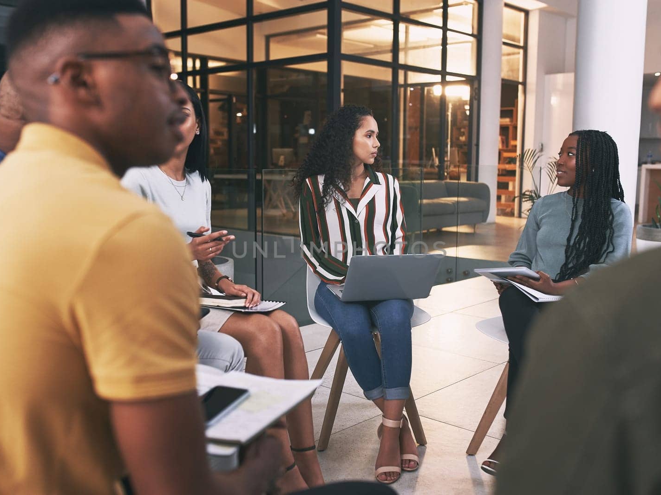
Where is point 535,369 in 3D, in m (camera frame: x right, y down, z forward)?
(0.16, 0.09, 0.46)

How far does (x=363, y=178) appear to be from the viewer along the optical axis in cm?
292

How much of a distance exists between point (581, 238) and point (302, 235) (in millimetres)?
1179

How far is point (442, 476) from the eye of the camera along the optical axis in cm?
226

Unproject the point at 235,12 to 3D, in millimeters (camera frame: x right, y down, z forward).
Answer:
(-1348, -3354, 8790)

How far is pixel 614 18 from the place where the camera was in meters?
4.51

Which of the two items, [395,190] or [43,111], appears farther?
[395,190]

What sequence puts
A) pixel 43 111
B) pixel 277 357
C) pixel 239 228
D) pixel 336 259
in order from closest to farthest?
pixel 43 111
pixel 277 357
pixel 336 259
pixel 239 228

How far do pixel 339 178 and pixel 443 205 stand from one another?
3268 mm

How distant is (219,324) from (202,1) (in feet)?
26.3

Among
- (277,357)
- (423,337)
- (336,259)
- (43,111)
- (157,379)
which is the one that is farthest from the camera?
(423,337)

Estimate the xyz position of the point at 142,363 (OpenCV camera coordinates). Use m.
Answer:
(-0.20, 0.12, 0.67)

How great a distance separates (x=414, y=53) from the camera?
30.4ft

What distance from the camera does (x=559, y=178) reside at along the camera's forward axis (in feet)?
8.55

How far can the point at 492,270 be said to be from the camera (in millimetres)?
2124

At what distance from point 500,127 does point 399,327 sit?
1085 centimetres

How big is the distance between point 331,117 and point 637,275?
2.80 meters

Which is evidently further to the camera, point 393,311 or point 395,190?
point 395,190

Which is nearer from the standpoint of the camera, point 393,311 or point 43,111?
point 43,111

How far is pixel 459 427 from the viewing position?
8.75ft

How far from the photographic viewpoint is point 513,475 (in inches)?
18.2

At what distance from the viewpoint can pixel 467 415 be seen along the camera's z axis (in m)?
2.80

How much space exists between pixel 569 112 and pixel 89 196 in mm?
11996
